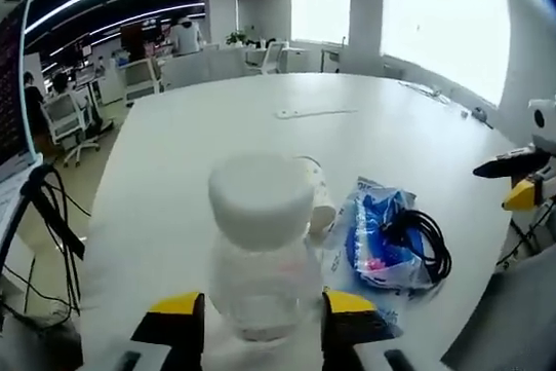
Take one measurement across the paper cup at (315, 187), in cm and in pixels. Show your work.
Real size ≈ 9.2 cm
Opposite edges: (310, 157), (324, 228)
Apparent size = √((324 - 310)² + (228 - 157)²) = 72 px
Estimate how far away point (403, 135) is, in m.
0.488
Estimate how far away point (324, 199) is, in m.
0.230
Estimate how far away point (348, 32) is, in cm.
232.9
